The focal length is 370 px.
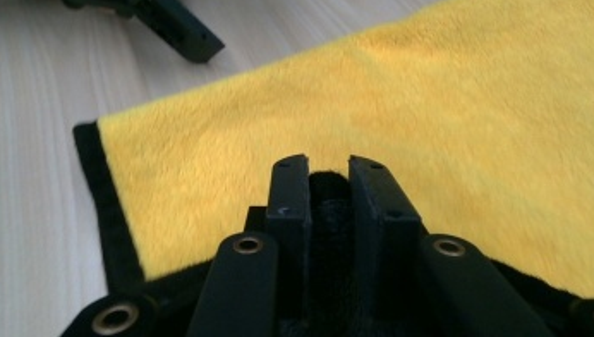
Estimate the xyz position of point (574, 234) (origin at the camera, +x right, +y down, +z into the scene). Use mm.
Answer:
(110, 26, 149)

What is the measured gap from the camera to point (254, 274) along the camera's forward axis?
0.208 feet

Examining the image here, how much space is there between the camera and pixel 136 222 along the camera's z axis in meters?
0.157

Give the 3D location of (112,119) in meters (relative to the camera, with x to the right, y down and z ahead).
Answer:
(-0.084, -0.022, 0.168)

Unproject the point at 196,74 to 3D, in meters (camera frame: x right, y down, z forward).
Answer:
(-0.055, -0.051, 0.202)

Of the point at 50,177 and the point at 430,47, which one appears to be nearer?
the point at 50,177

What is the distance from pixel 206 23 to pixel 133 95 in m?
0.066

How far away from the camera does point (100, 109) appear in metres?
0.191

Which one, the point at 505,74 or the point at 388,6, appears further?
the point at 388,6

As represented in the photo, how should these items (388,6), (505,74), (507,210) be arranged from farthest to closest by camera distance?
(388,6) → (505,74) → (507,210)

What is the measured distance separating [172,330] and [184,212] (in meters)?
0.103

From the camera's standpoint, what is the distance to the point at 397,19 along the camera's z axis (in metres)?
0.201

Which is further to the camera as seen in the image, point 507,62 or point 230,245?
point 507,62

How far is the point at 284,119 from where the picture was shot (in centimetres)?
17.5

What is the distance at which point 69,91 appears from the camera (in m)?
0.198

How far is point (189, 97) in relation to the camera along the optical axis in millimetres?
168

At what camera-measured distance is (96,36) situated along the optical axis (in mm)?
221

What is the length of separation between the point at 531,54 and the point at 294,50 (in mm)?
127

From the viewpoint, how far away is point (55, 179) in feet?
0.560

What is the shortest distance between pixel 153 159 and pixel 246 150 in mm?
41

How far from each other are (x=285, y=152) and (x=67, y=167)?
0.340 feet

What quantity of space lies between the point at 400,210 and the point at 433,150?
4.05 inches

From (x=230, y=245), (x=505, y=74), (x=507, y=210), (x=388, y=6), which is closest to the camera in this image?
(x=230, y=245)
